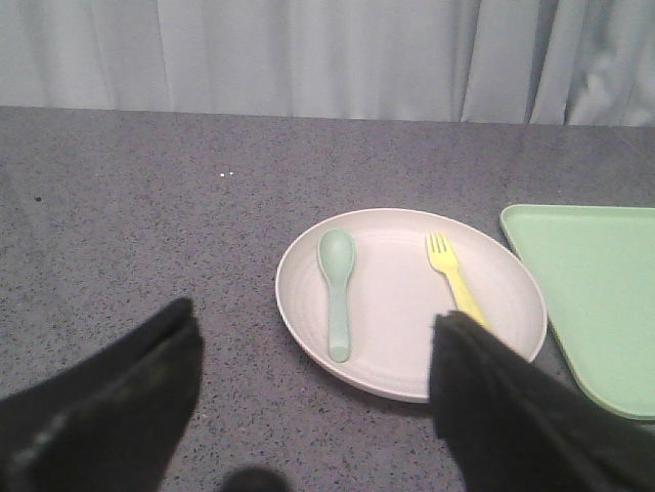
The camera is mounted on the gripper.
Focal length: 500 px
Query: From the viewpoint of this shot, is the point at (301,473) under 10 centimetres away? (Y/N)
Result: N
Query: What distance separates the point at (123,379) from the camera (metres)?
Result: Around 0.077 metres
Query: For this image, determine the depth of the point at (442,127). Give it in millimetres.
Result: Around 760 millimetres
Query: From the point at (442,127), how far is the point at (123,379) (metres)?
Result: Around 0.733 metres
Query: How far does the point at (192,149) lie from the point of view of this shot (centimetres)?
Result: Around 67.5 centimetres
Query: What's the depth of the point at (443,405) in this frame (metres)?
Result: Around 0.102 metres
